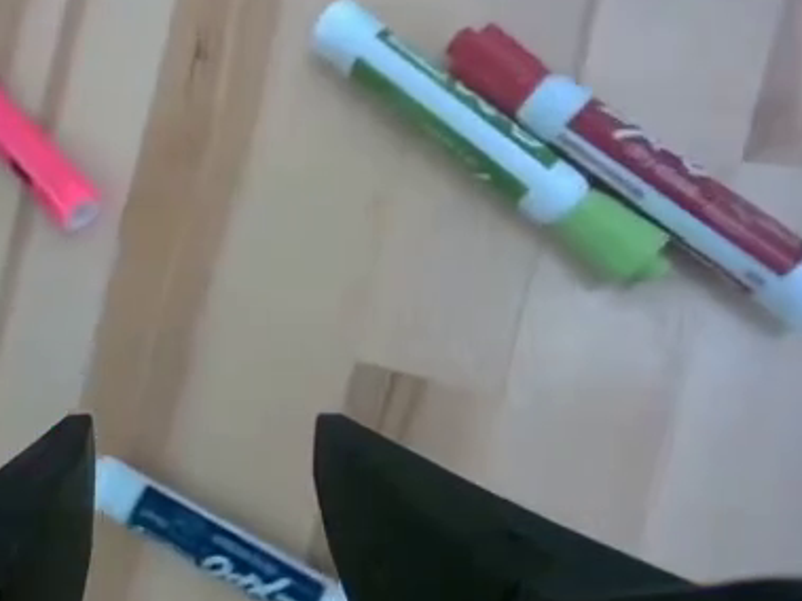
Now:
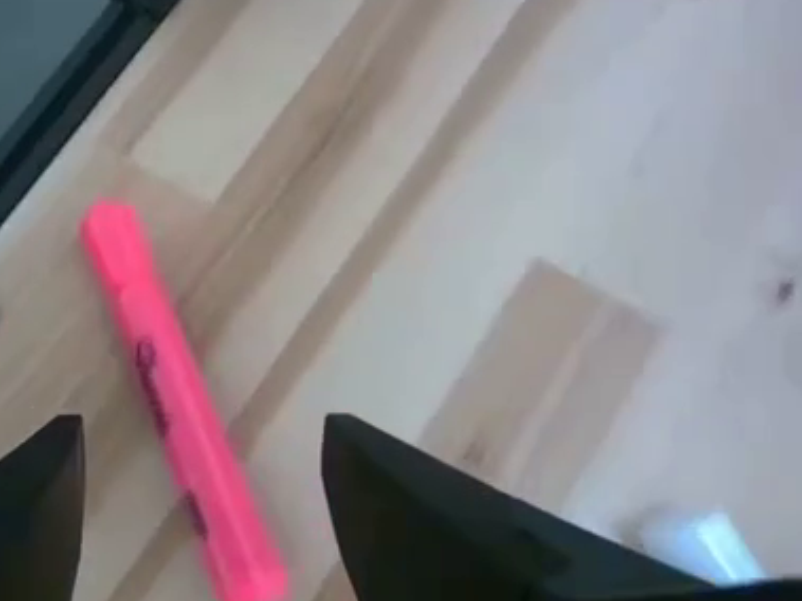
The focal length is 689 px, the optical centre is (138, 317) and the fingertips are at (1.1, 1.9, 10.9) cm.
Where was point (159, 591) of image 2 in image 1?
[28, 239]
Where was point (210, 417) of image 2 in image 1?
[11, 109]
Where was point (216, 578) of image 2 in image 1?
[52, 213]
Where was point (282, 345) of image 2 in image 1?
[53, 47]
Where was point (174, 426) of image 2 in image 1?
out of view
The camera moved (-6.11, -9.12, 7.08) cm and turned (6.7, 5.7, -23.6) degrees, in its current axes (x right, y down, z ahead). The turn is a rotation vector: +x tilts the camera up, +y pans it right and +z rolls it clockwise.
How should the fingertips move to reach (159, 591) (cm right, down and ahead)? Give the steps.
Same point in image 1: (28, 239)
Lens distortion: small
Without the rotation = (28, 239) rotated by (-6.7, -5.7, 23.6) degrees = (-16, 265)
Disparity in y = 265 - 591 = -326 px
Pixels from centre = 265 - 317 = -52 px
Depth = (focal length * move down - pixels from centre * move ahead) / disparity = (689 * (-9.12) - (-52) * 7.08) / (-326) = (-6283.68 - (-368.16)) / (-326) = -5915.52 / (-326) = 18.1 cm
Right of the camera = (x - centre x) * depth / focal length = (159 - 138) * 18.1 / 689 = 0.6 cm
Down from the camera = (y - centre y) * depth / focal length = (591 - 317) * 18.1 / 689 = 7.2 cm
Offset = (right, down, depth) - fingertips = (0.6, 7.2, 18.1) - (1.1, 1.9, 10.9) = (-0.5, 5.3, 7.2) cm
Would the fingertips close on that exact spot? no
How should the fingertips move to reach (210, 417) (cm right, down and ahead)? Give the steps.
Same point in image 1: (11, 109)
Lens distortion: small
Without the rotation = (11, 109) rotated by (-6.7, -5.7, 23.6) degrees = (23, 143)
Disparity in y = 143 - 417 = -274 px
Pixels from centre = 143 - 317 = -174 px
Depth = (focal length * move down - pixels from centre * move ahead) / disparity = (689 * (-9.12) - (-174) * 7.08) / (-274) = (-6283.68 - (-1231.92)) / (-274) = -5051.76 / (-274) = 18.4 cm
Right of the camera = (x - centre x) * depth / focal length = (210 - 138) * 18.4 / 689 = 1.9 cm
Down from the camera = (y - centre y) * depth / focal length = (417 - 317) * 18.4 / 689 = 2.7 cm
Offset = (right, down, depth) - fingertips = (1.9, 2.7, 18.4) - (1.1, 1.9, 10.9) = (0.8, 0.8, 7.5) cm
Would the fingertips close on that exact spot? no
